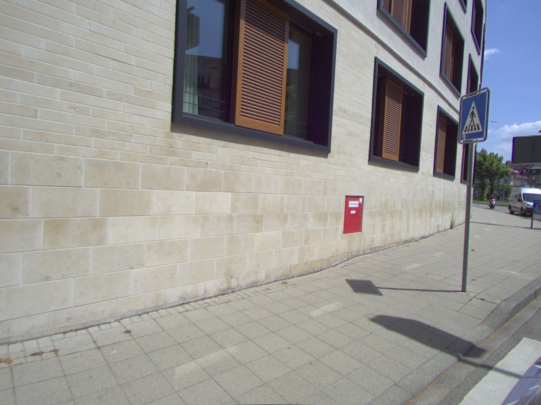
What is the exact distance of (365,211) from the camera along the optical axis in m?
6.95

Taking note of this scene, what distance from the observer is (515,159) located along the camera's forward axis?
15.7 m

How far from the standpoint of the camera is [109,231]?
3.34m

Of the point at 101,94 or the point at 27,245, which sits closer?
the point at 27,245

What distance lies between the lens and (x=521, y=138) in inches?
609

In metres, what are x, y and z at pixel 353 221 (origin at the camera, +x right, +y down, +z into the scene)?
(1.65, 0.36, 6.65)

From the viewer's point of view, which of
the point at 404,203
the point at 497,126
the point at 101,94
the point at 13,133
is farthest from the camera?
the point at 404,203

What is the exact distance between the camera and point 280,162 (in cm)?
498

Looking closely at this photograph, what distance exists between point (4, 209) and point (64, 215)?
427mm

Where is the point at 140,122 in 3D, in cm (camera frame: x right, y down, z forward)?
(-134, -80, 346)

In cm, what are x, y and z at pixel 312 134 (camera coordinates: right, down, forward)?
(77, -117, 601)

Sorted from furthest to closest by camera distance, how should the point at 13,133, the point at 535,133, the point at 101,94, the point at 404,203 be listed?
the point at 535,133 → the point at 404,203 → the point at 101,94 → the point at 13,133

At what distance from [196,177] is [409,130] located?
724 cm

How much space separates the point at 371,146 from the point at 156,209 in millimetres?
5846

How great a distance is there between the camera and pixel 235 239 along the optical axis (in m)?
4.47

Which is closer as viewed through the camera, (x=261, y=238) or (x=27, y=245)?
(x=27, y=245)

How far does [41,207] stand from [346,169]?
486 cm

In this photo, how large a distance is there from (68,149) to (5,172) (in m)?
0.50

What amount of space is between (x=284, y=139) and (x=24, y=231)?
10.9ft

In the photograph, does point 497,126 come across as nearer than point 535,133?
Yes

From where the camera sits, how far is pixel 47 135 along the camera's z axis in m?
2.91

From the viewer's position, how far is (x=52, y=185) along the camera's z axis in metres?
2.96

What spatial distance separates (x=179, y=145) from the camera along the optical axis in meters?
3.80
